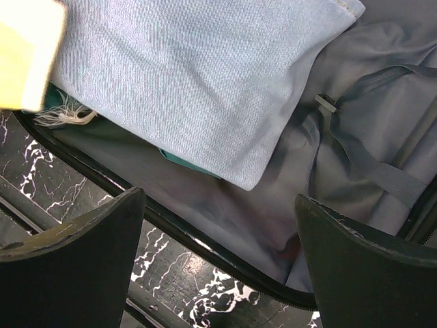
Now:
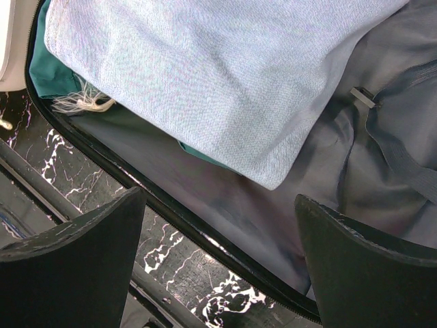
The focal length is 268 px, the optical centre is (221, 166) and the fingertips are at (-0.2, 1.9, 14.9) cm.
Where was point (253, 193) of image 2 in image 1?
[232, 194]
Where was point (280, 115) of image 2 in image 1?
[252, 121]
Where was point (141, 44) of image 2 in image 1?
[122, 59]
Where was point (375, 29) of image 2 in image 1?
[331, 43]
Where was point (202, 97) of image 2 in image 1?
[181, 107]
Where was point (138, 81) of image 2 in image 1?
[119, 94]
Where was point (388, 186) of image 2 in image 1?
[353, 181]
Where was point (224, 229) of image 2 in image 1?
[208, 229]
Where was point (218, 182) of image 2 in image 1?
[199, 186]
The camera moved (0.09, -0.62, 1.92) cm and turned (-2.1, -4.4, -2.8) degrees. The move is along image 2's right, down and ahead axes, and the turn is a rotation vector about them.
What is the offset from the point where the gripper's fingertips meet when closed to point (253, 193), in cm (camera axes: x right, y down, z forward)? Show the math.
Match in image 1: (232, 194)
Lens distortion: small
Without the rotation = (232, 194) rotated by (2.1, 4.4, 2.8) degrees = (251, 185)
Parallax in y = 185 - 193 = -8 px, too small to triangulate
Estimated depth ≈ 28.6 cm
Right of the camera = (x - centre x) × depth / focal length = (253 - 221) × 28.6 / 268 = 3.4 cm
Down from the camera = (y - centre y) × depth / focal length = (193 - 166) × 28.6 / 268 = 2.9 cm
From the fingertips = (right, down, depth) - fingertips = (3.4, 2.9, 28.6) - (-0.2, 1.9, 14.9) = (3.6, 1.0, 13.7) cm
Would closing now pinch that exact spot? no
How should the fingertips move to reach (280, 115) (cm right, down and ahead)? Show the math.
Match in image 1: (252, 121)
Lens distortion: small
Without the rotation = (252, 121) rotated by (2.1, 4.4, 2.8) degrees = (276, 112)
Parallax in x = 276 - 280 = -4 px, too small to triangulate
Estimated depth ≈ 23.3 cm
Right of the camera = (x - centre x) × depth / focal length = (280 - 221) × 23.3 / 268 = 5.1 cm
Down from the camera = (y - centre y) × depth / focal length = (115 - 166) × 23.3 / 268 = -4.4 cm
From the fingertips = (right, down, depth) - fingertips = (5.1, -4.4, 23.3) - (-0.2, 1.9, 14.9) = (5.3, -6.3, 8.4) cm
Would closing now pinch that exact spot? no
